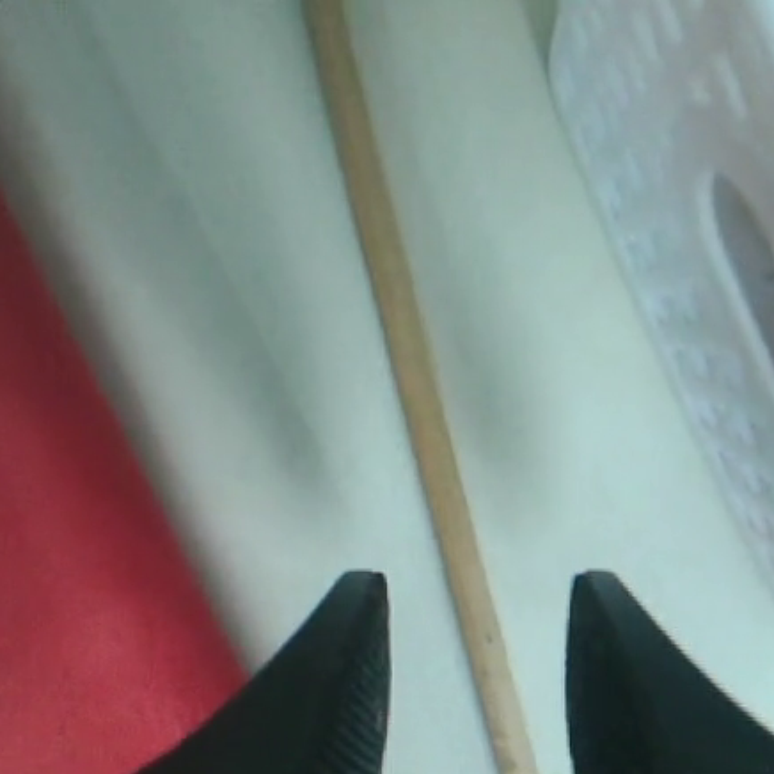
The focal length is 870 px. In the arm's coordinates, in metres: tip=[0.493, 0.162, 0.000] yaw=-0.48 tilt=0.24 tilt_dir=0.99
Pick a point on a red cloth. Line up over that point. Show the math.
Red cloth: at (71, 652)
Where the gripper would land: (480, 587)
Error right in the picture ≈ -0.060 m
Error up in the picture ≈ -0.006 m
Picture right, in the arm's axes = (cos(yaw), sin(yaw)) = (cos(-0.48), sin(-0.48)) = (0.887, -0.462)
Picture up, in the arm's axes = (-sin(yaw), cos(yaw)) = (0.462, 0.887)
Move = error right × picture right + error up × picture up = -0.060 × (0.887, -0.462) + (-0.006) × (0.462, 0.887) = (-0.056, 0.022) m
Goal = tip + move = (0.493, 0.162) + (-0.056, 0.022) = (0.437, 0.184) m
Length of the move = √((-0.056)² + 0.022²) = 0.060 m
Lined up before moving (within 0.02 m)? 0.060 ≥ 0.02, so no
